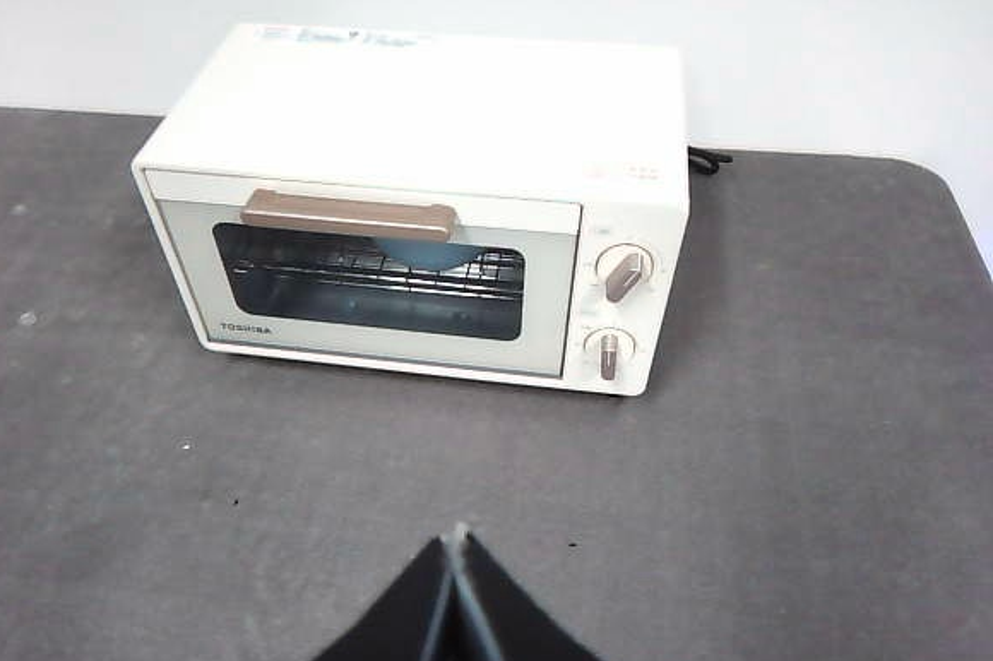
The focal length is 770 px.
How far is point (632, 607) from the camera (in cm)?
51.3
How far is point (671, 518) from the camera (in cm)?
55.7
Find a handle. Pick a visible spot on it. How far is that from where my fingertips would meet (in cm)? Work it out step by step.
Where the fingertips would meet: pixel (458, 554), depth ≈ 13.4 cm
Handle: pixel (271, 209), depth ≈ 48.6 cm
Forward = object depth - fingertip depth = 48.6 - 13.4 = 35.2 cm
Right of the fingertips ≈ -11.8 cm
Down from the fingertips ≈ -14.9 cm
Total distance = √(forward² + right² + down²) = √(35.2² + (-11.8)² + (-14.9)²) = 40.0 cm
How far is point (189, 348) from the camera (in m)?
0.667
